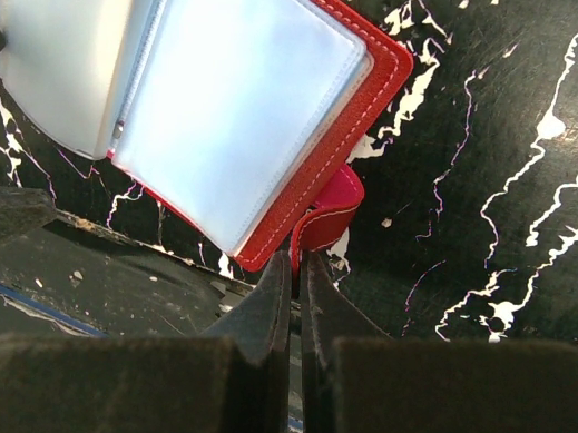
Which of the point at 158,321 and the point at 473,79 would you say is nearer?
the point at 473,79

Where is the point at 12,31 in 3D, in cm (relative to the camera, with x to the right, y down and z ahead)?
(-10.4, -6.9, 16.3)

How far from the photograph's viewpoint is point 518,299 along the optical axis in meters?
0.153

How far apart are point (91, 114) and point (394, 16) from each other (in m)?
0.114

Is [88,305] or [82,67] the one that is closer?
[82,67]

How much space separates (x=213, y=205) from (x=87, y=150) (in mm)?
57

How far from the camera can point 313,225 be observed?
136 millimetres

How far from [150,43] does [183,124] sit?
0.092 feet

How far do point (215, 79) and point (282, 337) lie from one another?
0.311 feet

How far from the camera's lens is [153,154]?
166 millimetres

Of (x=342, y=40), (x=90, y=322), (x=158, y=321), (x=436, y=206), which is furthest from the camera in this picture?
(x=90, y=322)

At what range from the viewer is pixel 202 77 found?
0.144m

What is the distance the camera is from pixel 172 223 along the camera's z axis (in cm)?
19.5

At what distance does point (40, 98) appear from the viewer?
17.2 centimetres

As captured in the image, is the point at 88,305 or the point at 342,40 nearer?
the point at 342,40

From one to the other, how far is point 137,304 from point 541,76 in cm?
21.2

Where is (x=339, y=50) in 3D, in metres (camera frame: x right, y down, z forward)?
(0.014, -0.047, 0.123)

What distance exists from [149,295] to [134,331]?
34mm

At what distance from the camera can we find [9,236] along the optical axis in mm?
136

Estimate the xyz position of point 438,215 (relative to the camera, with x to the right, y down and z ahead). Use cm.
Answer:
(5.1, 0.0, 14.8)

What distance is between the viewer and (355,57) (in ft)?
0.402

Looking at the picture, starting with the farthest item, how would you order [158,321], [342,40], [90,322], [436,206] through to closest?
[90,322], [158,321], [436,206], [342,40]

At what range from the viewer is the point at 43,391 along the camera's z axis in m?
0.032
